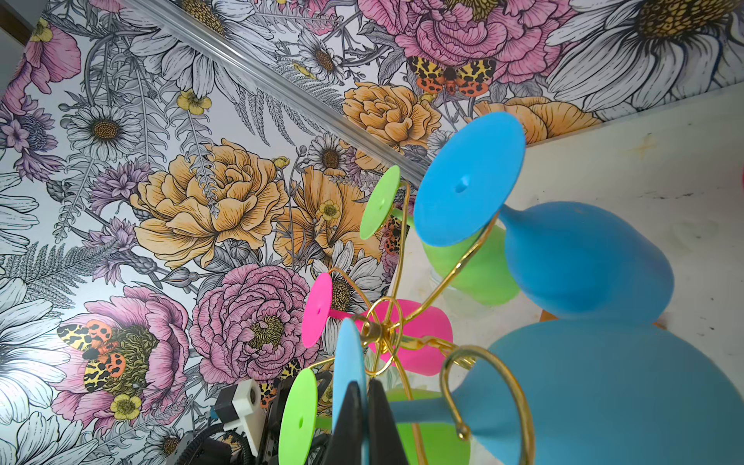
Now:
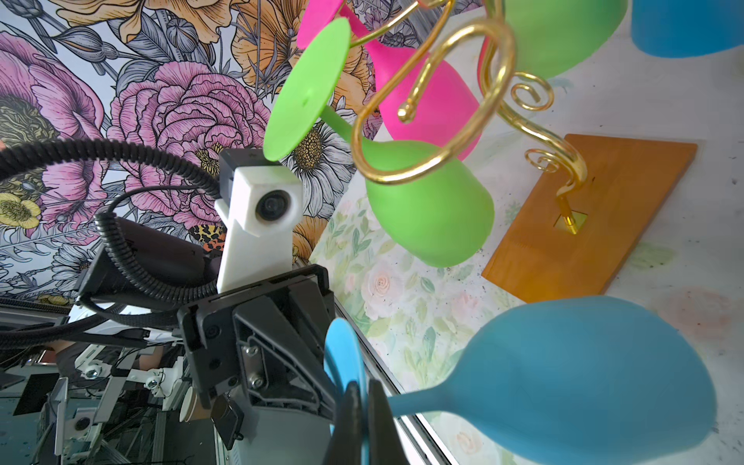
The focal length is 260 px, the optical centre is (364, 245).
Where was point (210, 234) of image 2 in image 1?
[264, 391]
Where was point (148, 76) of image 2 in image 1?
[217, 283]
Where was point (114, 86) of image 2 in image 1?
[195, 298]
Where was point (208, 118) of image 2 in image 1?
[259, 298]
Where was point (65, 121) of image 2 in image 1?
[163, 331]
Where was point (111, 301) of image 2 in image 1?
moved
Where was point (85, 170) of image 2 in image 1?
[173, 363]
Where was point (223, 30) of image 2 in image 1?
[267, 237]
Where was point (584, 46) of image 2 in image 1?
[507, 293]
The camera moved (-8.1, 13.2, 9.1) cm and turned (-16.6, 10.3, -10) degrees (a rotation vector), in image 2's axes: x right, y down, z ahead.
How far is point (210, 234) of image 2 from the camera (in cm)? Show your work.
Match in image 1: (264, 391)
Lens distortion: small, but non-square pixels can throw off triangulation
Depth by eye ≈ 66.2 cm
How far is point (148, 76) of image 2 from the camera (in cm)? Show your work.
Match in image 1: (217, 283)
Lens distortion: small, but non-square pixels can throw off triangulation
Depth by eye ≈ 49.9 cm
